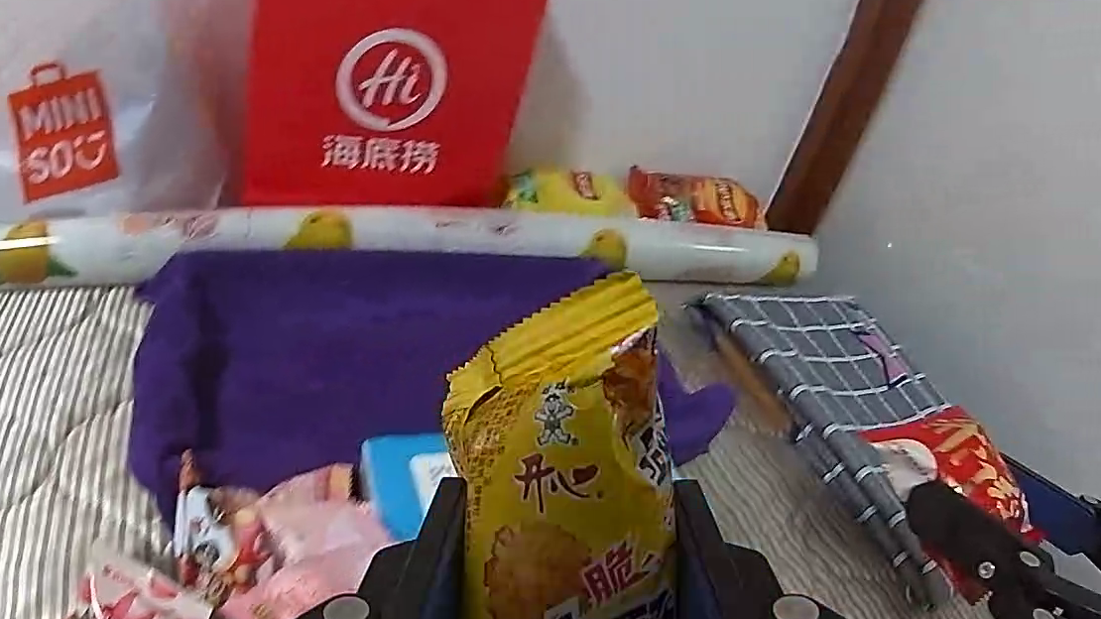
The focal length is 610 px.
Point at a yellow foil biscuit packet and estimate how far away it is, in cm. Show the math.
Position in the image: (564, 526)
Endpoints: (465, 545), (673, 527)
Apparent span = √((673 − 465)² + (545 − 527)²) = 209 px
Real span ≈ 3.4 cm
Distance from the camera = focal length × real span ÷ apparent span = 610 × 3.4 ÷ 209 = 9.9 cm
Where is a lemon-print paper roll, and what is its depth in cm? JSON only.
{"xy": [381, 238], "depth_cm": 44.6}
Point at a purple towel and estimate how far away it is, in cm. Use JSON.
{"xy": [341, 347], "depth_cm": 39.9}
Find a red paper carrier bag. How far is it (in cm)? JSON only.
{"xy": [391, 69], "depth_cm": 41.8}
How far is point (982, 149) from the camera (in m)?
0.566
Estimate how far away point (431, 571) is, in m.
0.084
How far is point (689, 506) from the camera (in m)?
0.102
